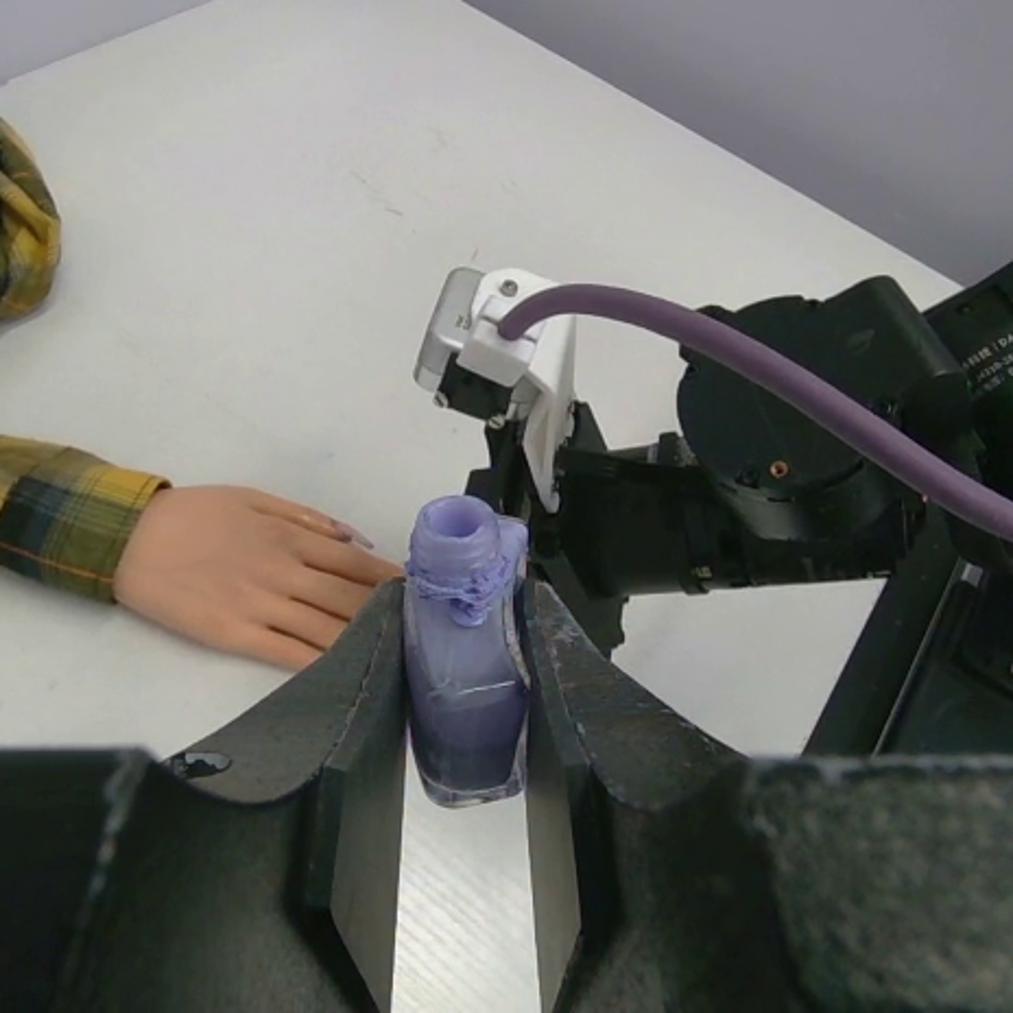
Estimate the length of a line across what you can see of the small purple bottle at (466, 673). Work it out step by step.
Real span ≈ 4.6 cm
Edges: (466, 496), (466, 804)
Apparent span = 804 − 496 = 308 px
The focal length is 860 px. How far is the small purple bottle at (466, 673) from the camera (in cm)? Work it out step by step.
Depth = focal length × real span / apparent span = 860 × 4.6 / 308 = 12.8 cm
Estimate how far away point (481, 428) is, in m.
0.52
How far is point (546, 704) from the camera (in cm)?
9.7
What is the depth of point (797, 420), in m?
0.22
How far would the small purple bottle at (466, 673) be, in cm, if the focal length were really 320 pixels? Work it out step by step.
Depth = focal length × real span / apparent span = 320 × 4.6 / 308 = 4.8 cm
